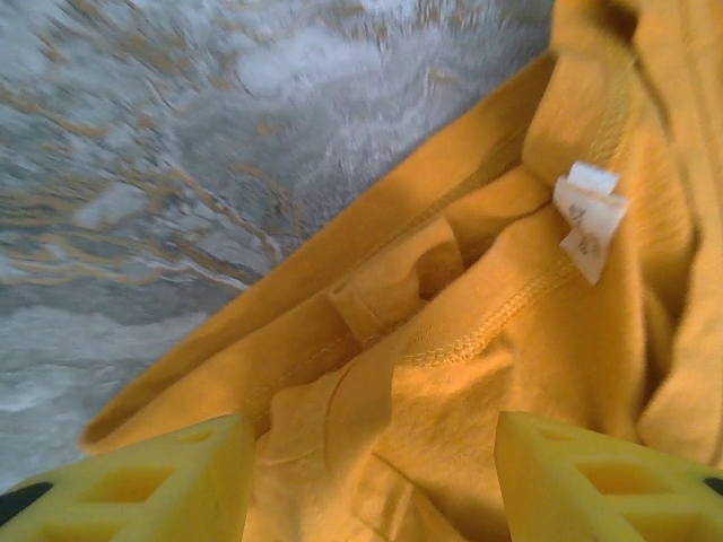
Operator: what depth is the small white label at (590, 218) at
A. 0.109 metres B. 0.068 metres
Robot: A
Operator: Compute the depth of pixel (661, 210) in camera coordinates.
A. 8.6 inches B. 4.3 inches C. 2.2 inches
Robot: B
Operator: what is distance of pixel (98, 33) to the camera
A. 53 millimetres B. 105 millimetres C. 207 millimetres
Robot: B
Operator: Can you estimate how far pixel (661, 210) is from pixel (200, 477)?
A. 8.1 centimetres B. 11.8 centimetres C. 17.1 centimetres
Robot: B
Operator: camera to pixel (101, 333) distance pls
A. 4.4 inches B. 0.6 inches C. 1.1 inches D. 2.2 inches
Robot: A
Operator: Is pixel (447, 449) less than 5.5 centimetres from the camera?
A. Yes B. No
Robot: B
